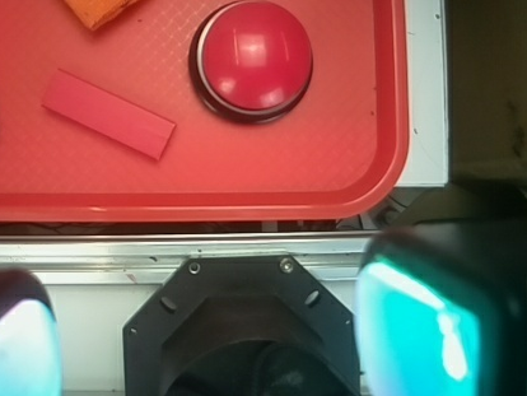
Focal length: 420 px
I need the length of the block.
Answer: 86 millimetres.
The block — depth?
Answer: 272 millimetres.
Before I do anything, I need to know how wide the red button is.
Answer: 74 millimetres.
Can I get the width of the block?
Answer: 26 millimetres.
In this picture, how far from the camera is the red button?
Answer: 259 millimetres.
